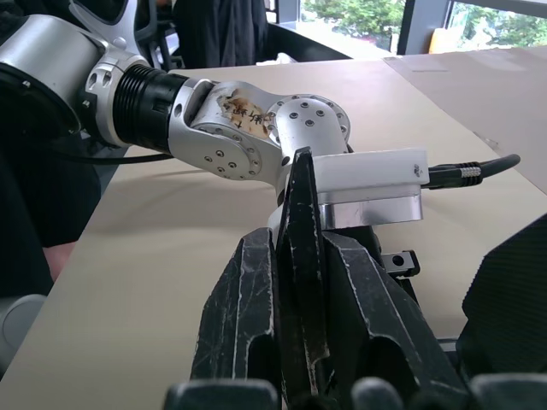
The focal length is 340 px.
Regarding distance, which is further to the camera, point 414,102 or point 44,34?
point 414,102

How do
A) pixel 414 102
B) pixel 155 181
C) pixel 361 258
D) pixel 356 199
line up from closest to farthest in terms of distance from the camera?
pixel 361 258
pixel 356 199
pixel 155 181
pixel 414 102

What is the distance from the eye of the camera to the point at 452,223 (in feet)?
0.83

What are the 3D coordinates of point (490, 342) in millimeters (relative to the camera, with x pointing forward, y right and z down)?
(95, 62, 40)

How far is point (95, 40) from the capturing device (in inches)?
9.15

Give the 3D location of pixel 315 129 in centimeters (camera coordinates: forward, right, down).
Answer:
(19.9, 2.5, -4.3)

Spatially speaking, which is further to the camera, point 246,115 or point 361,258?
point 246,115

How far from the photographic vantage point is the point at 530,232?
0.08m

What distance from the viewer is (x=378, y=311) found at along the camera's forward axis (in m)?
0.06

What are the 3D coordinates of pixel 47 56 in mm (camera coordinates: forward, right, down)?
(208, -143, -92)

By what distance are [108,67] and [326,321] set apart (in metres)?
0.22

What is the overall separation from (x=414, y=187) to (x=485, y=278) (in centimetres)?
4.0

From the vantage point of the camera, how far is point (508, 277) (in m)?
0.09

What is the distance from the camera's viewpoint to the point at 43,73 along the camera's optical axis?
0.20 meters

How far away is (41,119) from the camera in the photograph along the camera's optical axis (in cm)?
22.0

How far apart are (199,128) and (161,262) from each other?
9.5cm

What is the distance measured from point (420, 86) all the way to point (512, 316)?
47.0 centimetres

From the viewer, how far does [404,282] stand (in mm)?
134

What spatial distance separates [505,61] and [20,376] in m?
0.74

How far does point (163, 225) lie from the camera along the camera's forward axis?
0.852 feet

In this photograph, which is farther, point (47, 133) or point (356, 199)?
point (47, 133)

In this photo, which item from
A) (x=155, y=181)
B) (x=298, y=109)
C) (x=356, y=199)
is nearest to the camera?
(x=356, y=199)

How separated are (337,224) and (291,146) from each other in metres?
0.08
